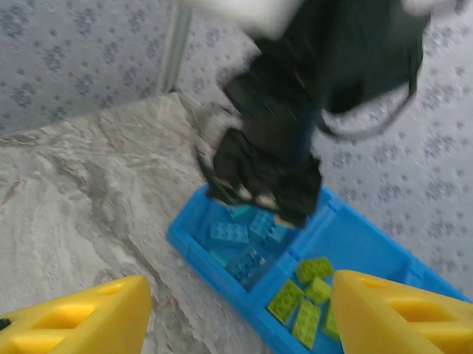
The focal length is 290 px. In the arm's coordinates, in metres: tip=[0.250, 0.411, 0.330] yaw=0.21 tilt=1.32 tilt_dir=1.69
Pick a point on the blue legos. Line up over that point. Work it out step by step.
Blue legos: pixel (229, 234)
Going straight down, the gripper lands: below the image
Offset right in the image ≈ 0.080 m
Offset up in the image ≈ 0.245 m
Image right, in the arm's axes = (cos(yaw), sin(yaw)) = (cos(0.21), sin(0.21)) = (0.978, 0.208)
Image up, in the arm's axes = (-sin(yaw), cos(yaw)) = (-0.208, 0.978)
Move = offset right * image right + offset up * image up = 0.080 * (0.978, 0.208) + 0.245 * (-0.208, 0.978) = (0.027, 0.256) m
New position = tip + move = (0.250, 0.411) + (0.027, 0.256) = (0.277, 0.667) m
Length of the move = sqrt(0.027^2 + 0.256^2) = 0.257 m
Lined up already (within 0.02 m)? 0.257 >= 0.02, so no
